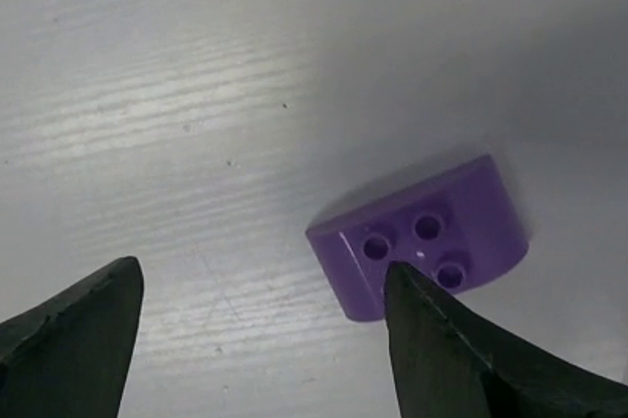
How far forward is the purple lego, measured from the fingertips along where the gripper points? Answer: I'd say 0.024 m.
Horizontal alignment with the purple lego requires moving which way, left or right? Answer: Right.
